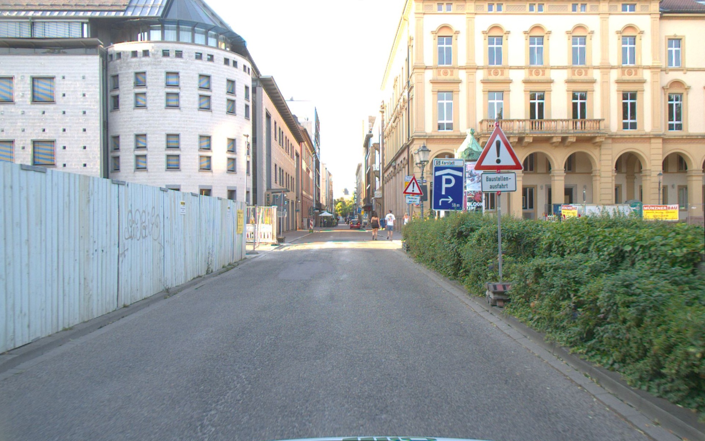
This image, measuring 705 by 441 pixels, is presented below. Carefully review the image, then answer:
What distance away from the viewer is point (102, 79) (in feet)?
118

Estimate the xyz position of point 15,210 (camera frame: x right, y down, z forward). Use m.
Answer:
(-3.86, -0.07, 6.69)

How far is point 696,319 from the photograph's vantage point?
14.0ft

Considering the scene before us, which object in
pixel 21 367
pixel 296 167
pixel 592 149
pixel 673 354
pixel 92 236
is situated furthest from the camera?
pixel 296 167

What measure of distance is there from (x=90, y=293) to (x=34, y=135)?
3162 cm

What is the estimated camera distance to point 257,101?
44.5 metres

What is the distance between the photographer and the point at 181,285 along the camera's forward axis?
13.2 metres

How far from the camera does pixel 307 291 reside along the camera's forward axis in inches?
500

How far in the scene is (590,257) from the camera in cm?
800

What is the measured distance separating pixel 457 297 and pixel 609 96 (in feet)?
128

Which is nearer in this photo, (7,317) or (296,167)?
(7,317)

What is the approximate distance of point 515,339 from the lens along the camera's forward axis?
7.87 metres

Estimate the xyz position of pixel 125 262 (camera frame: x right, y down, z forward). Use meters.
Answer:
(-3.88, 0.73, 9.91)

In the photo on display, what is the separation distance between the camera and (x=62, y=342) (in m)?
7.37

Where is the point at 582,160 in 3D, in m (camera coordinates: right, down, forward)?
(18.66, -4.47, 49.45)

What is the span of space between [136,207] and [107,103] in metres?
30.1

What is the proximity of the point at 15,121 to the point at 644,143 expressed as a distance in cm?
4356

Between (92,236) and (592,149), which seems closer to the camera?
(92,236)

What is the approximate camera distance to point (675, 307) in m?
5.00

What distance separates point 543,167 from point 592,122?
609 cm

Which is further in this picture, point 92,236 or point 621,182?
point 621,182

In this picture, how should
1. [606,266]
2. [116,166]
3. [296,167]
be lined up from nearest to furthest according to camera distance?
[606,266] < [116,166] < [296,167]

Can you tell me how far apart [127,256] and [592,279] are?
23.9ft
